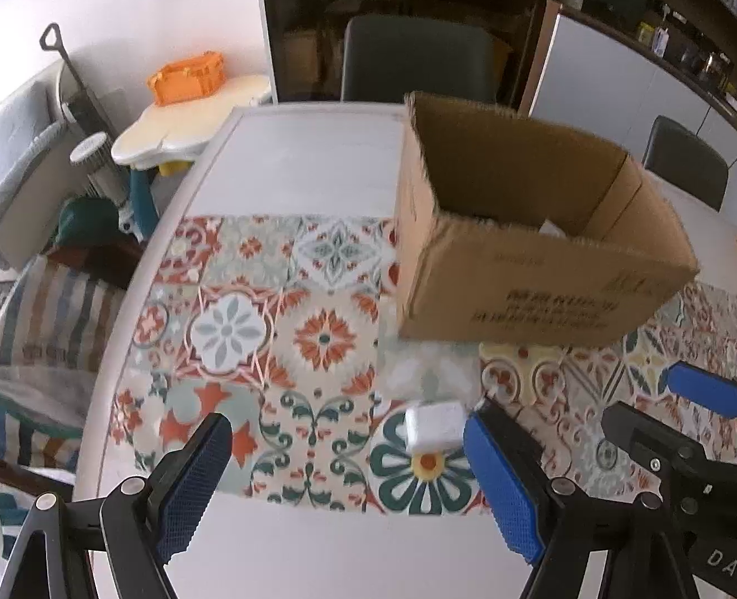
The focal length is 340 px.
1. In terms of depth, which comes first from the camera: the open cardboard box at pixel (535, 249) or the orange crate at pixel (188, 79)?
open cardboard box
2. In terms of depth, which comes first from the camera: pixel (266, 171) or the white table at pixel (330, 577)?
white table at pixel (330, 577)
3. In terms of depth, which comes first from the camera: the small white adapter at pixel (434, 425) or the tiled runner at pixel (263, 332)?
small white adapter
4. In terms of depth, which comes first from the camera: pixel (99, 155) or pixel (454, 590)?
pixel (454, 590)
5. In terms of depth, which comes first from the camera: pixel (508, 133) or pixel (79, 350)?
pixel (508, 133)
